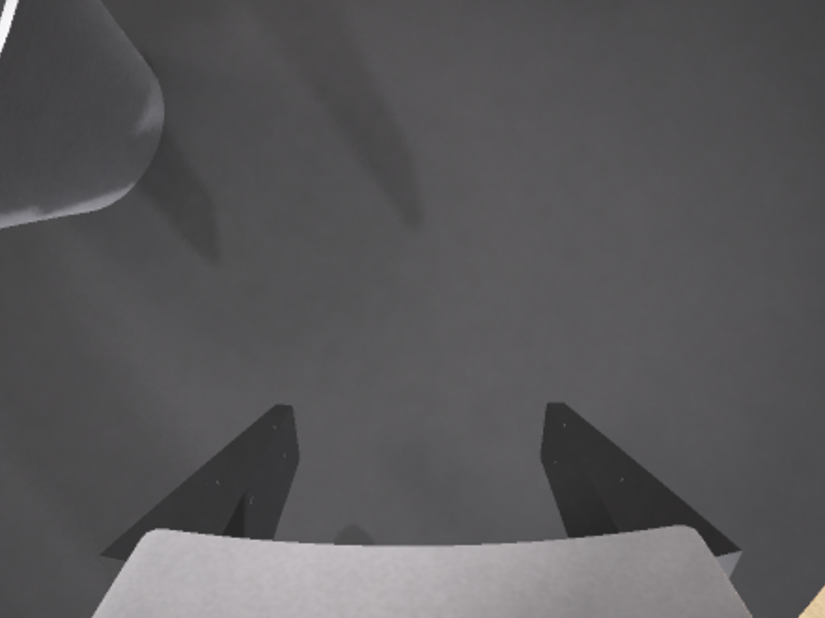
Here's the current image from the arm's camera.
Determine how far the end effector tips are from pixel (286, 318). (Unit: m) 0.058
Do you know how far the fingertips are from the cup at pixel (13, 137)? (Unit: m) 0.109
